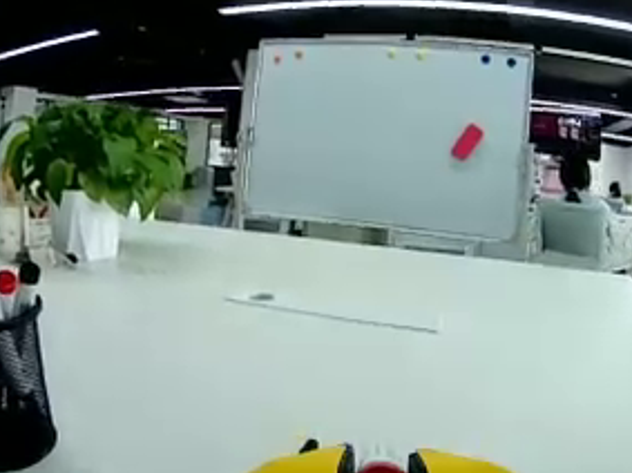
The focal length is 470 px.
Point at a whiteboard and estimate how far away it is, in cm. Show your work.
Pixel: (356, 123)
Opposite edges: (378, 225), (392, 43)
Span in pixels = sqrt((392 - 378)^2 + (225 - 43)^2) = 183 px
True span ≈ 57.9 cm
Depth = focal length * true span / span in pixels = 470 * 57.9 / 183 = 148.7 cm
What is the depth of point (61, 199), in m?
0.66
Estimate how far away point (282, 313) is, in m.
0.59
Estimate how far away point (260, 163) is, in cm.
152.6
